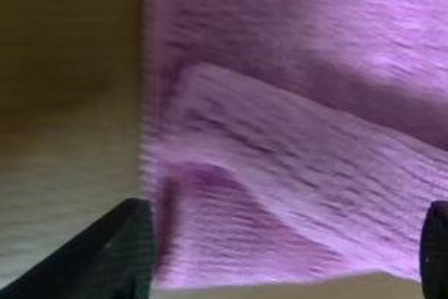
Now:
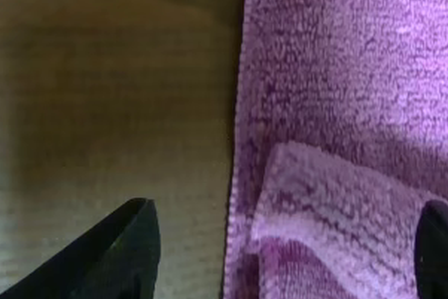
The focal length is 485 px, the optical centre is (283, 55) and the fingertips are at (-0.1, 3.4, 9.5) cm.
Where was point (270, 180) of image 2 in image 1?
[180, 103]
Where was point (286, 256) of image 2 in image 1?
[205, 180]
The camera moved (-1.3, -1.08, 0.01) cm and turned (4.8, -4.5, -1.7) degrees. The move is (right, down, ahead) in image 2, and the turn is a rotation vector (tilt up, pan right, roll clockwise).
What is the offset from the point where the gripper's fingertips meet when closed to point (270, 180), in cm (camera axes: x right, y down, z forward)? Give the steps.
In image 1: (180, 103)
Lens distortion: small
With the camera's turn undone = (180, 103) rotated by (-4.8, 4.5, 1.7) degrees = (216, 141)
Shift in x = 216 - 270 = -54 px
Pixels from centre = 216 - 283 = -67 px
Depth = (focal length × move right - pixels from centre × move ahead) / shift = (485 × (-1.3) - (-67) × 0.01) / (-54) = (-630.5 - (-0.67)) / (-54) = -629.83 / (-54) = 11.7 cm
Right of the camera = (x - centre x) × depth / focal length = (270 - 283) × 11.7 / 485 = -0.3 cm
Down from the camera = (y - centre y) × depth / focal length = (180 - 55) × 11.7 / 485 = 3.0 cm
Offset = (right, down, depth) - fingertips = (-0.3, 3.0, 11.7) - (-0.1, 3.4, 9.5) = (-0.2, -0.4, 2.2) cm
Between the fingers? no
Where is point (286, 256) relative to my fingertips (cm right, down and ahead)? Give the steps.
In image 1: (205, 180)
Lens distortion: small
With the camera's turn undone = (205, 180) rotated by (-4.8, 4.5, 1.7) degrees = (238, 221)
Shift in x = 238 - 286 = -48 px
Pixels from centre = 238 - 283 = -45 px
Depth = (focal length × move right - pixels from centre × move ahead) / shift = (485 × (-1.3) - (-45) × 0.01) / (-48) = (-630.5 - (-0.45)) / (-48) = -630.05 / (-48) = 13.1 cm
Right of the camera = (x - centre x) × depth / focal length = (286 - 283) × 13.1 / 485 = 0.1 cm
Down from the camera = (y - centre y) × depth / focal length = (256 - 55) × 13.1 / 485 = 5.4 cm
Offset = (right, down, depth) - fingertips = (0.1, 5.4, 13.1) - (-0.1, 3.4, 9.5) = (0.2, 2.0, 3.6) cm
Between the fingers? no
